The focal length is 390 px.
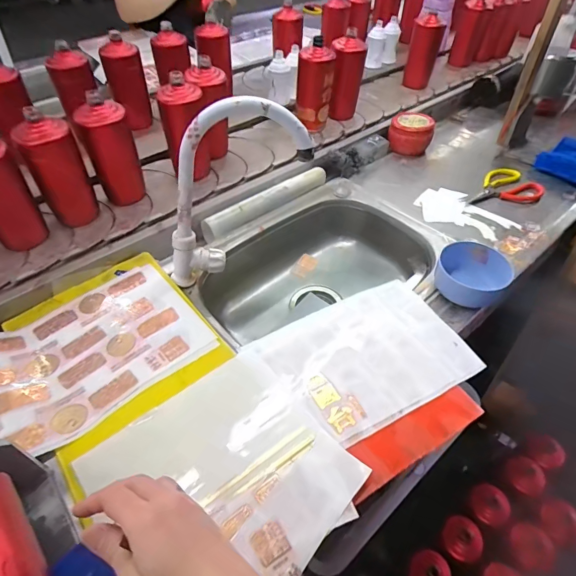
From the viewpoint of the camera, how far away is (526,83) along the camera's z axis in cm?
87.7

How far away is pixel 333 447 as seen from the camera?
18.11 inches

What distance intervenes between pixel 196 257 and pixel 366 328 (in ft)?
0.968

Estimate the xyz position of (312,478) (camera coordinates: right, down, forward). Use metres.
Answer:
(0.028, 0.212, 0.435)

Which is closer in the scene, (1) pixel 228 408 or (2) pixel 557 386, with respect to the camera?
(1) pixel 228 408

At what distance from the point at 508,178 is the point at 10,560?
1.026 meters

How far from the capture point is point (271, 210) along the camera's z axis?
80.1 centimetres

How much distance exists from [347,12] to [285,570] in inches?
55.02

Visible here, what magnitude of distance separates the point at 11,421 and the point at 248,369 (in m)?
0.290

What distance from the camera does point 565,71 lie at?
105.9 centimetres

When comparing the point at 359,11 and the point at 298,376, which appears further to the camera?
the point at 359,11

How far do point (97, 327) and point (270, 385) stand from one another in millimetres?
282

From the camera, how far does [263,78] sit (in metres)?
1.287

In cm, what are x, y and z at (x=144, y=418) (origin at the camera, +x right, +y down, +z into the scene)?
(-17.8, 16.2, 48.4)

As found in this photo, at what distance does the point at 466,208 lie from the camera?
812mm

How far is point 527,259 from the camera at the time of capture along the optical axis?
0.698 meters

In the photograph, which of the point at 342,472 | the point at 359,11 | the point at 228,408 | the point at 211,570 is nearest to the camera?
the point at 211,570

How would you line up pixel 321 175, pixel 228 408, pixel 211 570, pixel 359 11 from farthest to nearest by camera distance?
pixel 359 11 → pixel 321 175 → pixel 228 408 → pixel 211 570

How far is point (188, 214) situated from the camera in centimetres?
58.2

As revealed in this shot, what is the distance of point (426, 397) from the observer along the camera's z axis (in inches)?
20.01

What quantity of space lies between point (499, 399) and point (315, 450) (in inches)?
39.12

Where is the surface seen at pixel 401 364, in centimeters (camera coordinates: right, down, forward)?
(15.8, 10.7, 54.2)

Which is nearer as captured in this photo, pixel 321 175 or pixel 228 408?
pixel 228 408
